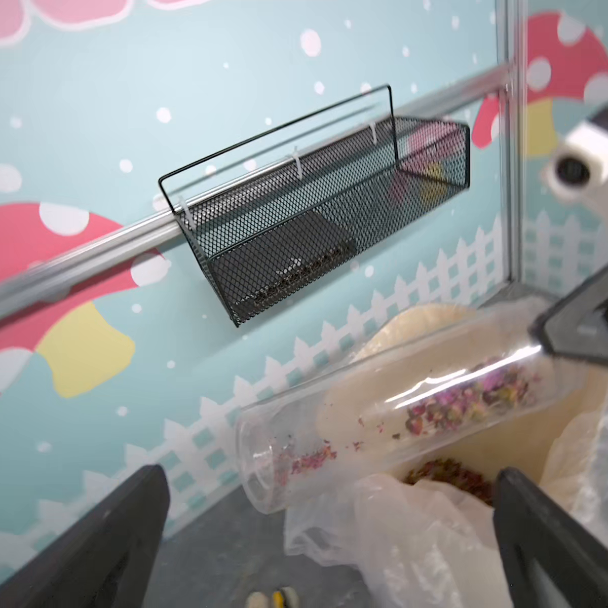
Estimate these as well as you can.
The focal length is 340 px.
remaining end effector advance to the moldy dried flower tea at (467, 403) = 7 cm.
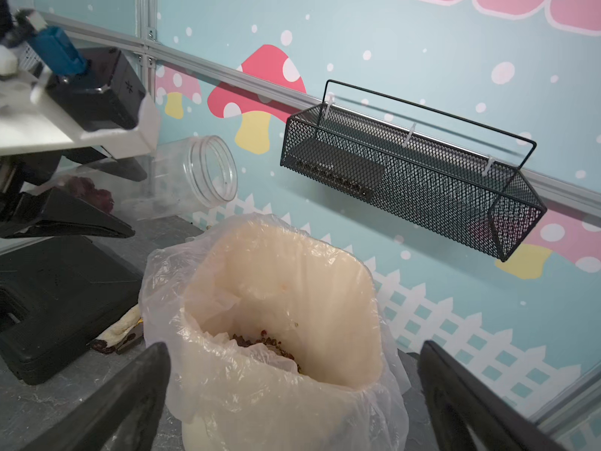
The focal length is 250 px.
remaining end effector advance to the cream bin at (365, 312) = 17 cm.
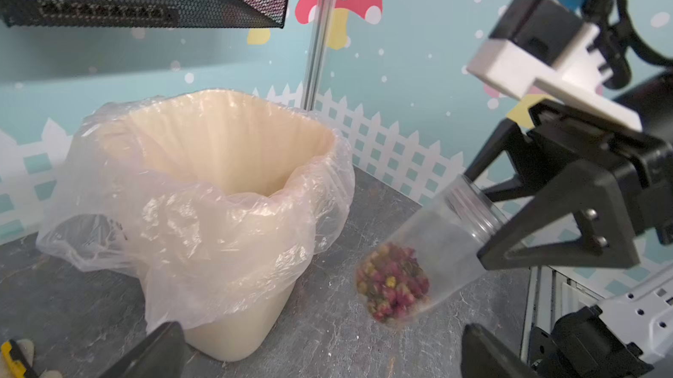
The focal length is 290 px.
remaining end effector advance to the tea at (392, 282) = 11 cm.
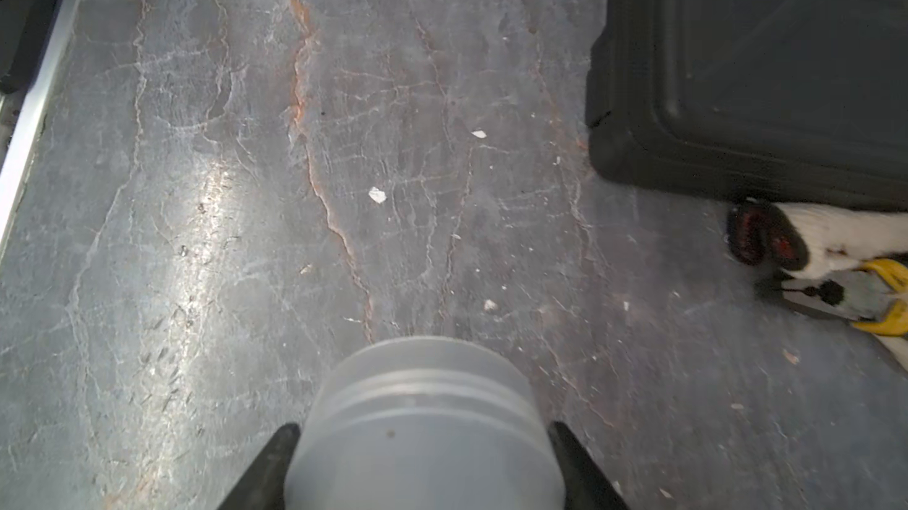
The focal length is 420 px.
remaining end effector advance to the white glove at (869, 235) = 11 cm.
